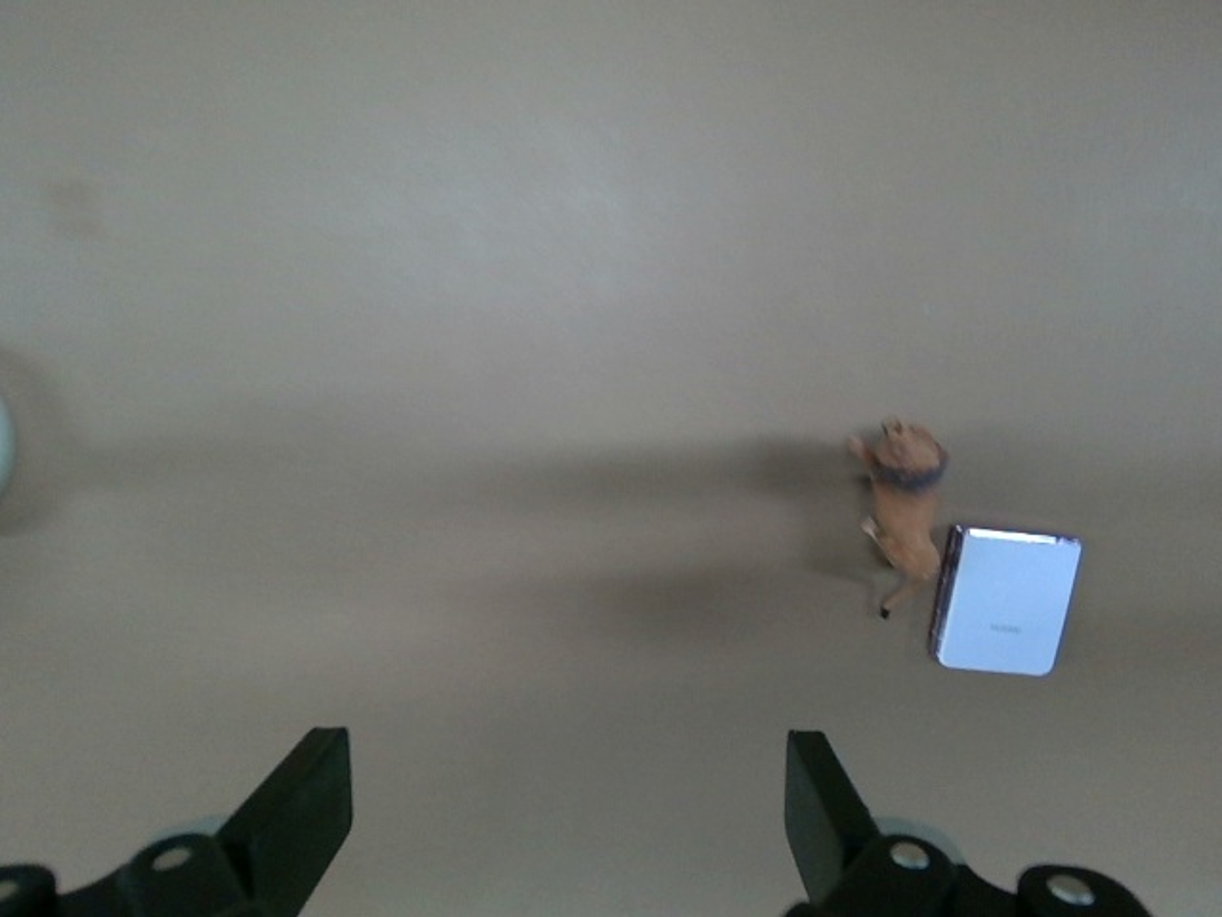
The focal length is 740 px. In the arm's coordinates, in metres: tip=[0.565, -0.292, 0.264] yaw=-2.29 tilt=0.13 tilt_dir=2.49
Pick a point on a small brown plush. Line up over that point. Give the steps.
Small brown plush: pixel (905, 463)
Where the gripper would land: (594, 474)
Error right in the picture: about 0.156 m
Error up in the picture: about 0.017 m
Picture right, in the arm's axes = (cos(yaw), sin(yaw)) = (cos(-2.29), sin(-2.29)) = (-0.659, -0.752)
Picture up, in the arm's axes = (-sin(yaw), cos(yaw)) = (0.752, -0.659)
Move = error right * picture right + error up * picture up = 0.156 * (-0.659, -0.752) + 0.017 * (0.752, -0.659) = (-0.090, -0.129) m
Goal = tip + move = (0.565, -0.292) + (-0.090, -0.129) = (0.475, -0.421) m
Distance to move = sqrt((-0.090)^2 + (-0.129)^2) = 0.157 m
Lined up already (within 0.02 m)? 0.157 >= 0.02, so no
